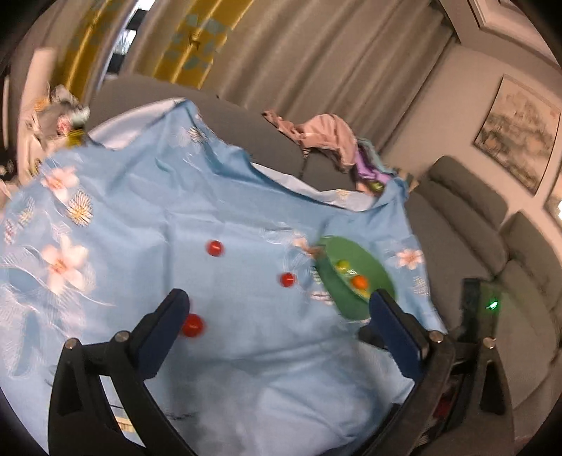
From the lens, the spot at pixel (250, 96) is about 93.2 cm away.
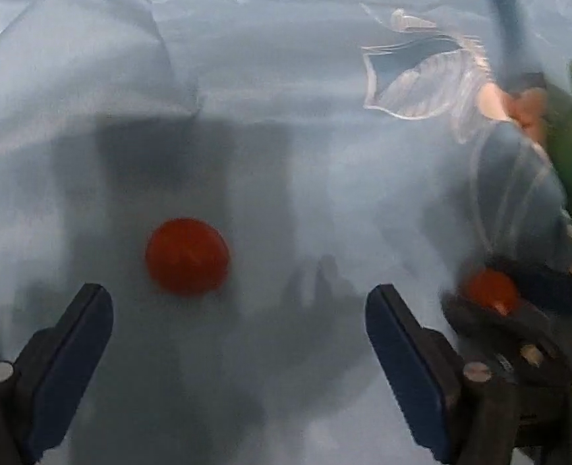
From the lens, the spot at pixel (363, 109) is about 17.8 cm away.
